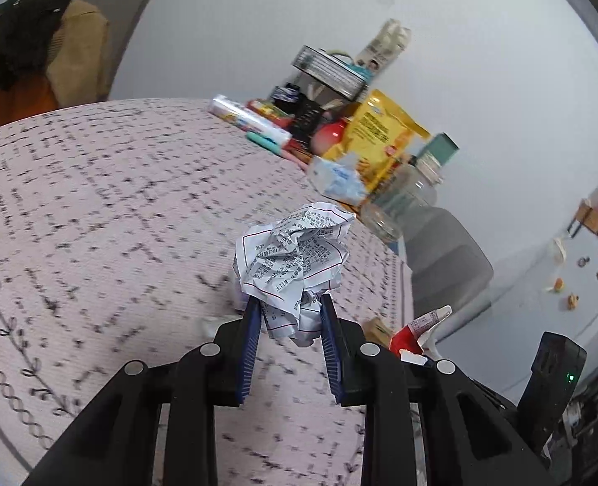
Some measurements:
Operator: Check whether the distance from the camera to the crumpled printed paper ball seen at <295, 259> exceeds 2in. Yes or no?
Robot: Yes.
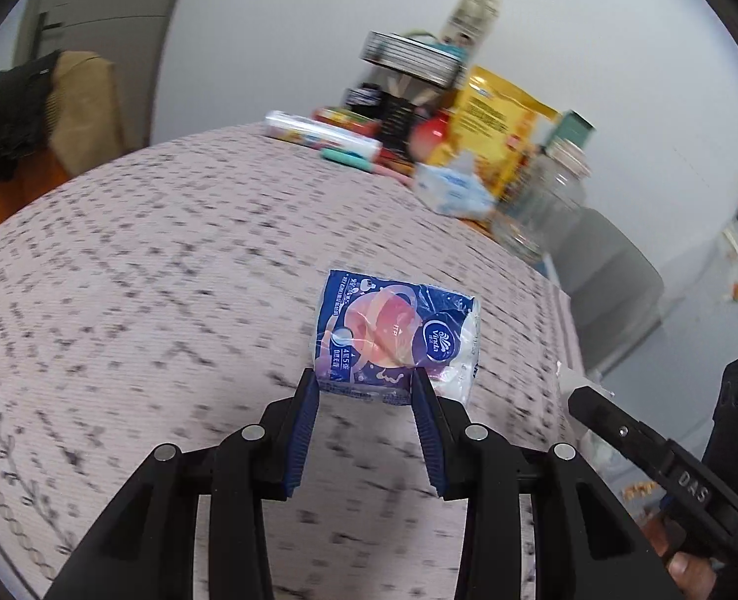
Operator: Check whether the distance from the camera to pixel <259, 208> exceeds 20in. Yes or no?
Robot: No.
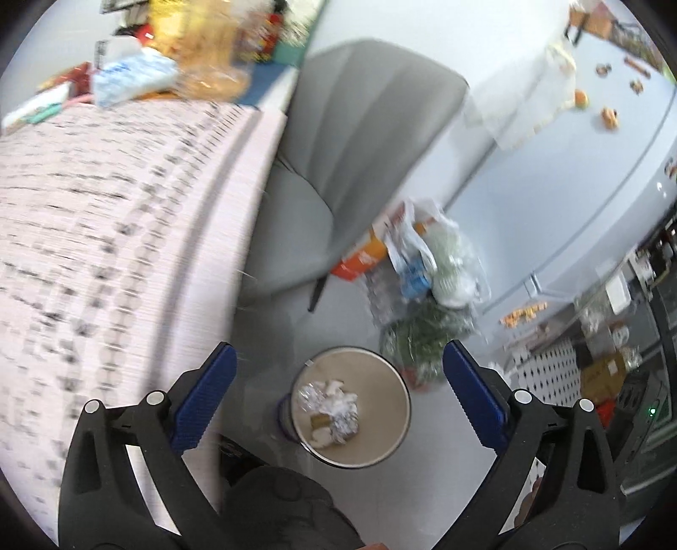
Operator: Check whether the distance from the camera to the round beige trash bin seen at <393, 406> exceeds 30in. Yes or no?
Robot: No.
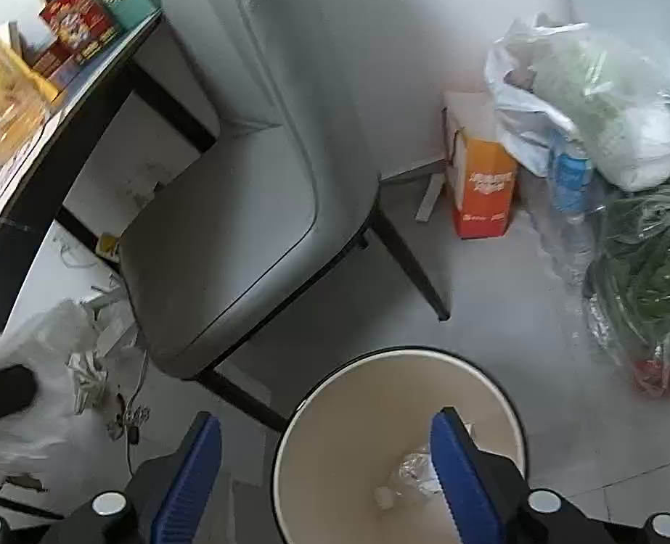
Operator: Check whether the distance from the camera to the trash bin seen at <346, 530> exceeds 10in. Yes or no?
Robot: Yes.
